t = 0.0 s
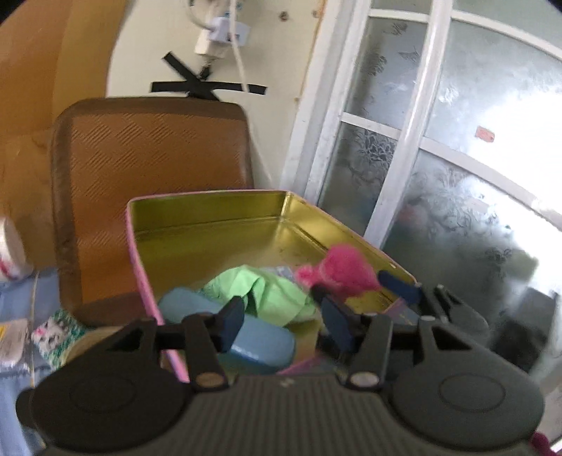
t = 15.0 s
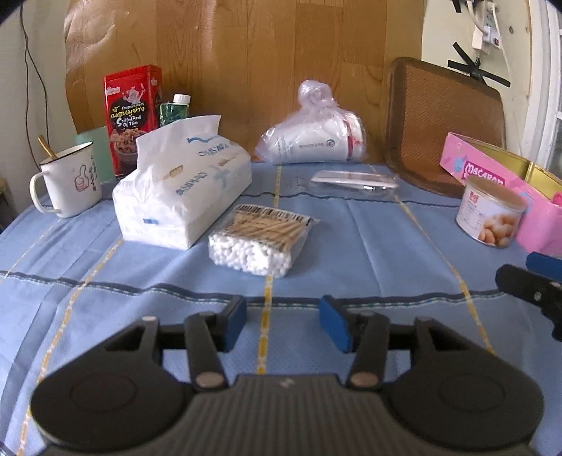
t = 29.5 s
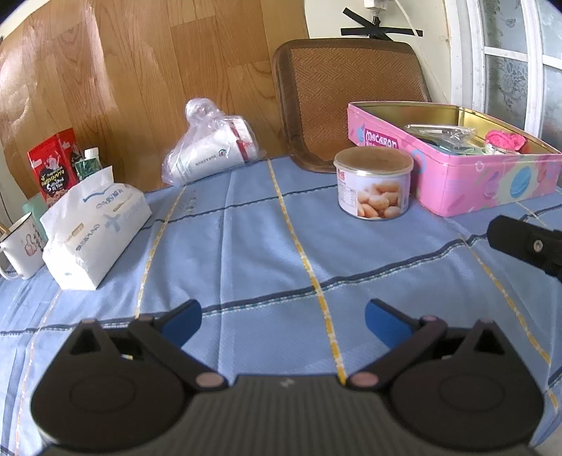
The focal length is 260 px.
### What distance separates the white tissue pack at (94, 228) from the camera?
242 millimeters

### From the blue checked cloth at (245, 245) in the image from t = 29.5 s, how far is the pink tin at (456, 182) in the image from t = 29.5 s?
224 millimeters

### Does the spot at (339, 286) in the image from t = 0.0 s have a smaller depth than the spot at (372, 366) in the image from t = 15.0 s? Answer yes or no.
no

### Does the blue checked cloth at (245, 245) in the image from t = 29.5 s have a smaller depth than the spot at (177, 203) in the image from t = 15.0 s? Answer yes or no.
no

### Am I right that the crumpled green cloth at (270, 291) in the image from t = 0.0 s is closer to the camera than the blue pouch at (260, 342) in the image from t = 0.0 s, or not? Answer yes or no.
no

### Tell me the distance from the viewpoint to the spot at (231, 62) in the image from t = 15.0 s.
396 millimeters

